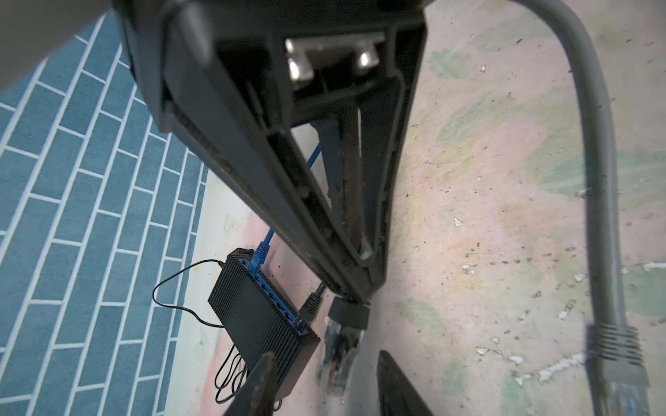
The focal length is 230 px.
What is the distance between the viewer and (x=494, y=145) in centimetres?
16.2

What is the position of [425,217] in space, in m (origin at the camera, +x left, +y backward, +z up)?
(-0.080, -0.183, 0.007)

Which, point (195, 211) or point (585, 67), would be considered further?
point (195, 211)

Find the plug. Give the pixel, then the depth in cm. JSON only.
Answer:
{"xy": [339, 356], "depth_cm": 8.0}

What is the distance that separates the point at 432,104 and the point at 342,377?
0.21 meters

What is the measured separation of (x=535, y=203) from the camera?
0.14 meters

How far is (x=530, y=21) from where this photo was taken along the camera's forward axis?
0.543 ft

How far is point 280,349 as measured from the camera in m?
0.22

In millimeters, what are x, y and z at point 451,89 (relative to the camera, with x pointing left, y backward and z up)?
(-106, -193, 107)

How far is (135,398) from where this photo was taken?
432 millimetres

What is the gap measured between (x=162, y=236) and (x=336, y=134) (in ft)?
1.81

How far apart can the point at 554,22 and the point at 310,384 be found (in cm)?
32.0

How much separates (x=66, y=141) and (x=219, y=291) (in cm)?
42.4

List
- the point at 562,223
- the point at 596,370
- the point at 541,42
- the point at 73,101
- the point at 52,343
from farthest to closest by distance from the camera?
the point at 73,101 > the point at 52,343 > the point at 541,42 > the point at 562,223 > the point at 596,370

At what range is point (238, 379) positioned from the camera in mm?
303

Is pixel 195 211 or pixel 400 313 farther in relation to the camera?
pixel 195 211

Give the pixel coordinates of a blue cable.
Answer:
(261, 248)

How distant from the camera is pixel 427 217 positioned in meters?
0.18

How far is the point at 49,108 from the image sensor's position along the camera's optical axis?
0.41 metres
